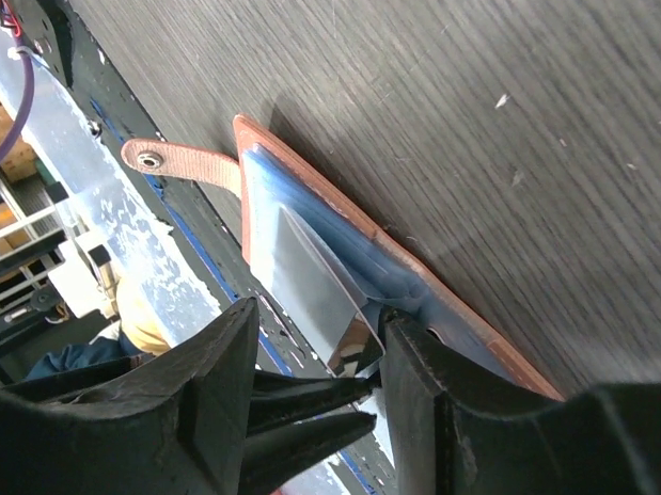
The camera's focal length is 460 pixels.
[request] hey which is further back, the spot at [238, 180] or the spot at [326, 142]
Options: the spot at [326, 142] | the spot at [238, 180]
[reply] the spot at [238, 180]
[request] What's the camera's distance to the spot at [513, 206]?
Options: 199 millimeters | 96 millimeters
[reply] 96 millimeters
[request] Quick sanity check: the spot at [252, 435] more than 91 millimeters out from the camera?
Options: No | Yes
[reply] Yes
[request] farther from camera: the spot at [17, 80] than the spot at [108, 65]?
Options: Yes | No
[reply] Yes
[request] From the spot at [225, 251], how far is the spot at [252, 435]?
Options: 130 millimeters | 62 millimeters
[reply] 130 millimeters
